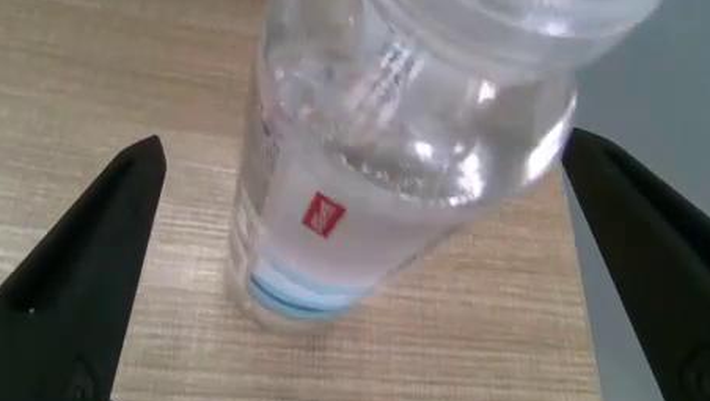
At what distance from the camera does pixel <201, 280> appear?
a) 36.8 centimetres b) 20.1 centimetres
b

Is pixel <662, 247> further away from the camera than pixel <270, 368>?
a) Yes b) No
b

How far would I have to move to get from pixel <662, 247> to pixel <201, 280> in a straight line?
a) 16.0 centimetres b) 9.7 centimetres
a

Based on this photo, what's the distance between pixel <412, 279> and pixel <270, 368>?
a) 55.0 centimetres b) 13.9 centimetres c) 27.7 centimetres d) 7.0 centimetres
d

So how far away from us is pixel <527, 227> in this picture?
a) 24.9 centimetres b) 74.7 centimetres c) 129.4 centimetres d) 43.1 centimetres
a

Tell me the distance from the viewpoint to pixel <412, 279>.
a) 22.6 centimetres b) 39.5 centimetres
a

Quick one: depth of pixel <161, 19>?
a) 23.0 centimetres b) 47.0 centimetres
a

What's the z-distance of pixel <558, 233> from the camera?
a) 15.2 centimetres b) 25.3 centimetres
b

